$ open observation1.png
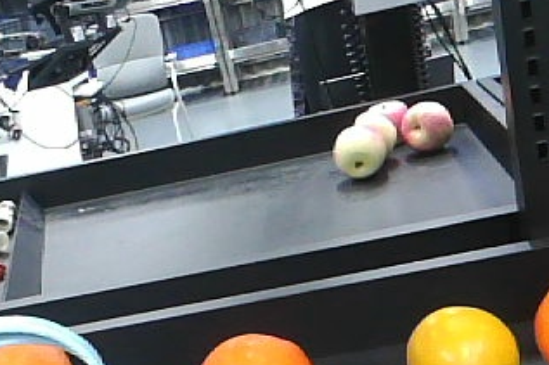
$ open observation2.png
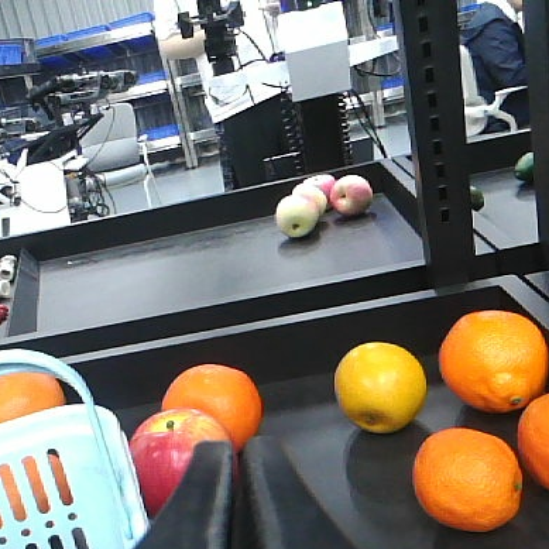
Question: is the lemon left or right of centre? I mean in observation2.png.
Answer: right

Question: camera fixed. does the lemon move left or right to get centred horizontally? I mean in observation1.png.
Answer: left

